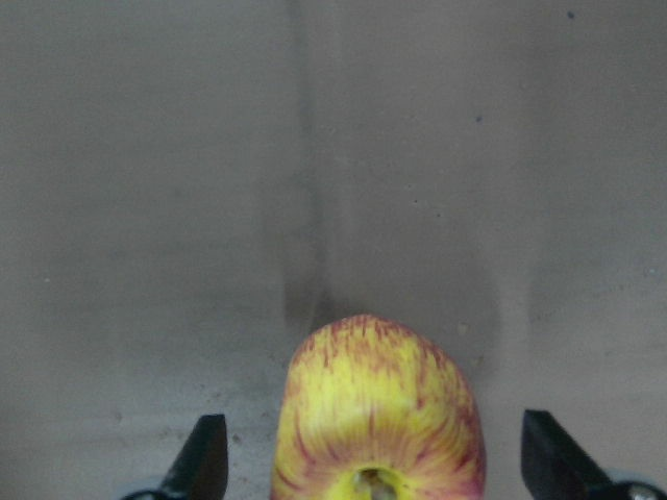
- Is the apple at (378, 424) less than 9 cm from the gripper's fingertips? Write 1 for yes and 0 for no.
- 1
